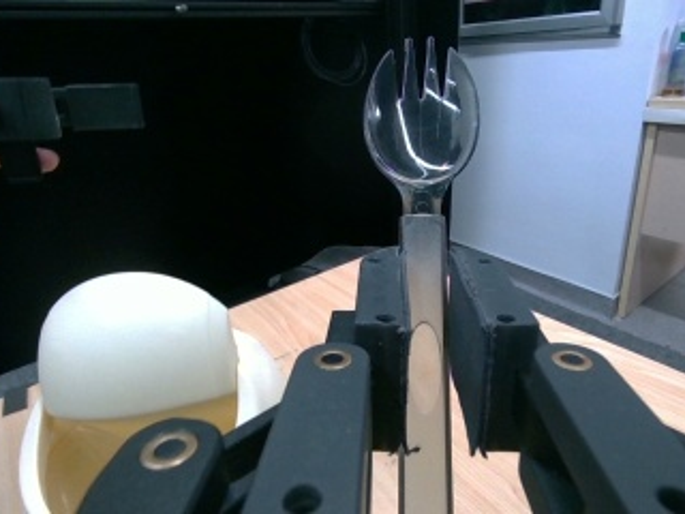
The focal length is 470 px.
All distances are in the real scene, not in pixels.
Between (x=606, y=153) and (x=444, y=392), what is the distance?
5.114 ft

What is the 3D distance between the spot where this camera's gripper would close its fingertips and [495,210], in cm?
178.9

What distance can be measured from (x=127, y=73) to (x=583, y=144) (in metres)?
1.35

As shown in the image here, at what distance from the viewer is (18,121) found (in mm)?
207

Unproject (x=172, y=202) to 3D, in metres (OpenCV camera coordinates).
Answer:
(-0.502, -0.163, 1.440)

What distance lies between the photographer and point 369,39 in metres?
1.62

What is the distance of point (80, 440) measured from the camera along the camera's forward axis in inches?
9.27

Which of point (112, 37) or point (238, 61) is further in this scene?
point (238, 61)

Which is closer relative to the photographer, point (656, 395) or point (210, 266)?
point (656, 395)

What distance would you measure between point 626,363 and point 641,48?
45.12 inches

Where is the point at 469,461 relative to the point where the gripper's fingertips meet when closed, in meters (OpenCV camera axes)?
(0.087, 0.164, 0.267)

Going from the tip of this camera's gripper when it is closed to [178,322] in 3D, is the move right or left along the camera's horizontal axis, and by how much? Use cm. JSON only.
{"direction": "left", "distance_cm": 9.3}

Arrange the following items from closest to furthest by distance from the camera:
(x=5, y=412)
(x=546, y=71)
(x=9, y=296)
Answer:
(x=5, y=412) → (x=9, y=296) → (x=546, y=71)

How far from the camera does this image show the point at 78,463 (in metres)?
0.24

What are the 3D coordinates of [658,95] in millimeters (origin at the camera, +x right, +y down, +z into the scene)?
(905, -465, 1245)

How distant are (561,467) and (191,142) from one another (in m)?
1.48

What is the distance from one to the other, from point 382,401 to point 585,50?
1.58 metres

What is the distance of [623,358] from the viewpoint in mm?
467

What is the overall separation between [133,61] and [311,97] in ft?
1.75

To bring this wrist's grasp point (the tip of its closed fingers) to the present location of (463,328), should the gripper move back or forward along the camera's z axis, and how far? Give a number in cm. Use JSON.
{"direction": "back", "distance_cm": 2.6}

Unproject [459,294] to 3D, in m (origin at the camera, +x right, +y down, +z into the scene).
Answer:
(0.023, 0.007, 0.090)

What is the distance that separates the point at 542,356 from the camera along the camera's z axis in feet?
0.22

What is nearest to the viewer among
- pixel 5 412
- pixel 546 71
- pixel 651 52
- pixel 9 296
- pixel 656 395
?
pixel 656 395

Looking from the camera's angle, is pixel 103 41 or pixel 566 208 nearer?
pixel 103 41

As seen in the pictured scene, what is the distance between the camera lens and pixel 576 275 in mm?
1589

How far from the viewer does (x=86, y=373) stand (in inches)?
8.40

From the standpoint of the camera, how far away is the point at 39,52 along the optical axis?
116.3 cm
